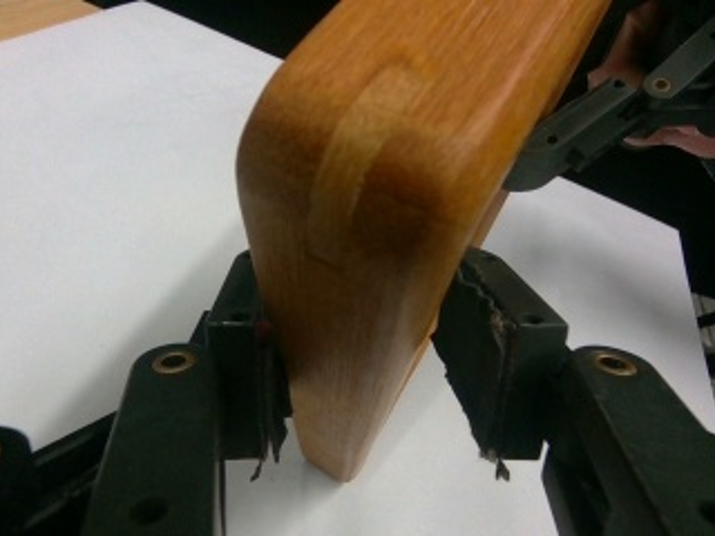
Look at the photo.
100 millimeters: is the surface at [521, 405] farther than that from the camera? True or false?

false

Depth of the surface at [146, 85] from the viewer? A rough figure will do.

332 millimeters

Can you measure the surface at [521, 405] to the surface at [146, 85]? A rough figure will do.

347 millimeters

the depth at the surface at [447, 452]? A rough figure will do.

206 millimeters

